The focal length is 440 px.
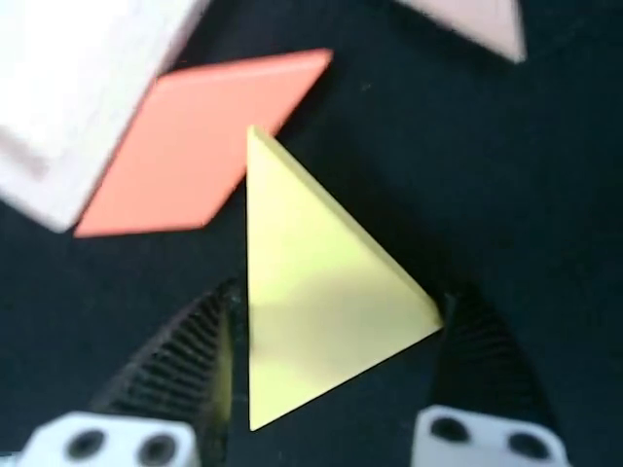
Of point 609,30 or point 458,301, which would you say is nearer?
point 609,30

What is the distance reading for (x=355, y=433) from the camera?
6.03 inches

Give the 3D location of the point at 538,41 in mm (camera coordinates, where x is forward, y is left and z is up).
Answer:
(90, -47, 38)

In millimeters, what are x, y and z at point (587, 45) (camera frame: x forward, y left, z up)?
(90, -57, 37)

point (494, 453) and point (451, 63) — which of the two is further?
point (451, 63)

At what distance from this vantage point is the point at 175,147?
0.097 metres

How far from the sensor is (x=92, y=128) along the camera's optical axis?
9.6 centimetres

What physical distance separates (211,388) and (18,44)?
82 millimetres

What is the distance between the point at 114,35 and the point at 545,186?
0.331 ft

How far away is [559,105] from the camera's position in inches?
3.78

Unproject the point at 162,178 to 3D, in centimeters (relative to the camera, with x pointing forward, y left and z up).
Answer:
(10.1, 3.3, 1.1)

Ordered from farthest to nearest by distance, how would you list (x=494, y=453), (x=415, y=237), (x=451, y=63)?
(x=415, y=237), (x=451, y=63), (x=494, y=453)

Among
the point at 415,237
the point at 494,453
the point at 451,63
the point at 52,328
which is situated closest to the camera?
the point at 494,453

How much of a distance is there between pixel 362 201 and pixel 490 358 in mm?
45

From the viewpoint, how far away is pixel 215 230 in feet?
0.378

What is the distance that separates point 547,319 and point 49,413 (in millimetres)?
167

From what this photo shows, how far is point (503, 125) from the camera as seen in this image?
0.099m

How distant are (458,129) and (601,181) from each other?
0.037 meters

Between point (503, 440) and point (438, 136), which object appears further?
point (438, 136)

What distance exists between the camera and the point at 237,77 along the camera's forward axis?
0.290 feet

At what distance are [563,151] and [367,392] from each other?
9.1 centimetres

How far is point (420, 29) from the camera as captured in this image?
9.0cm

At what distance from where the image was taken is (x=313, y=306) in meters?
0.112
